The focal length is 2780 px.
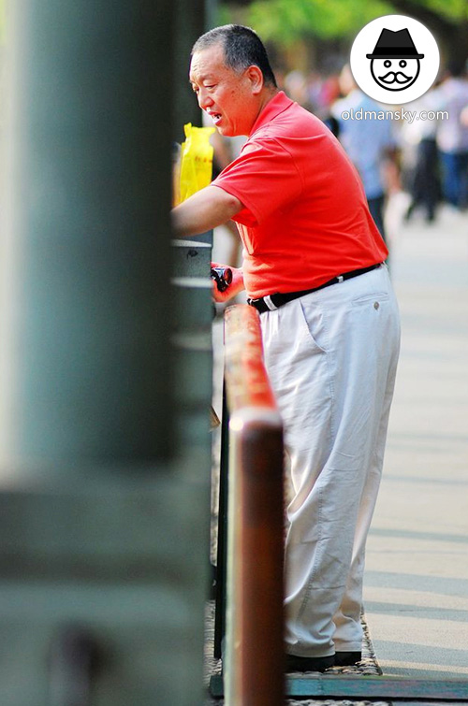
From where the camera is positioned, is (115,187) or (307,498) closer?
(115,187)

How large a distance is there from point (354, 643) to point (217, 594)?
1.86ft

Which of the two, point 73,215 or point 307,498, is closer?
point 73,215

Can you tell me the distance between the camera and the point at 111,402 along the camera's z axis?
416 centimetres

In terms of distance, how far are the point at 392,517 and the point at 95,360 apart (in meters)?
9.07

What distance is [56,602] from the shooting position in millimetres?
4129

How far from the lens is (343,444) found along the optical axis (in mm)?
8437

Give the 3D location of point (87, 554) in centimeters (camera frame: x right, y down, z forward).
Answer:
(-22, 30, 410)

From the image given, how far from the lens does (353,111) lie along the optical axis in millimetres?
25672

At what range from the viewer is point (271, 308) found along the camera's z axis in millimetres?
8562

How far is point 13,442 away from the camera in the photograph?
13.8ft

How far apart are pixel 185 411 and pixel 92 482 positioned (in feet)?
3.48

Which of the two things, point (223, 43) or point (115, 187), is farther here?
point (223, 43)

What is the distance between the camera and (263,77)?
8.50 m

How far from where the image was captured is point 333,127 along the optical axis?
21.0 metres

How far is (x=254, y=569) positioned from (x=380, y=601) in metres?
6.18

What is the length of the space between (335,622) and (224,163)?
1330cm

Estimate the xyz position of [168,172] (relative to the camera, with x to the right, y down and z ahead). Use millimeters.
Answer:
(-98, -271, 4176)

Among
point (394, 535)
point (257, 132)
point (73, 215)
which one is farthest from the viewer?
point (394, 535)

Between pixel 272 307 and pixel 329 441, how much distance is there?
451 mm

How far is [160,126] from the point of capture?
4.12m

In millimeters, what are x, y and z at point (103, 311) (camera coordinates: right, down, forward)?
(-194, -61, 4121)

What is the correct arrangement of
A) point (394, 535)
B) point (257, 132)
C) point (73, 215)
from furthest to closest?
point (394, 535)
point (257, 132)
point (73, 215)
